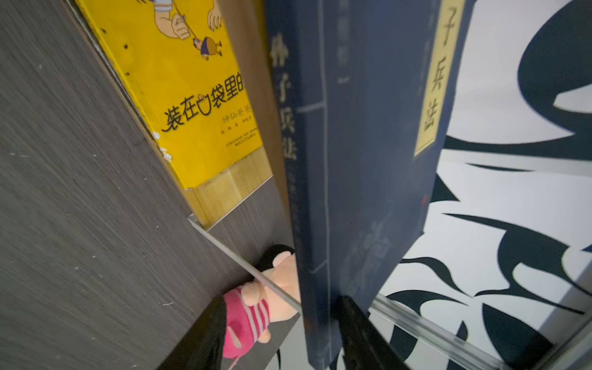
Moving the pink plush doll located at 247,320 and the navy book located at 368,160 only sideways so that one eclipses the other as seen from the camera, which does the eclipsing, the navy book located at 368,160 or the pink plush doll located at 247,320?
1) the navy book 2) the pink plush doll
1) the navy book
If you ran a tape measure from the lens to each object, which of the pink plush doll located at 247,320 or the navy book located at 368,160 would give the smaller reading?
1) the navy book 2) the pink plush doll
1) the navy book
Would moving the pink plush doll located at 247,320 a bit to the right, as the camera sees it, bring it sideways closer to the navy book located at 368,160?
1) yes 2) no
1) yes
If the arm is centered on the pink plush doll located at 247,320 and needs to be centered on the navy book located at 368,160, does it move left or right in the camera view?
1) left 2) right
2) right
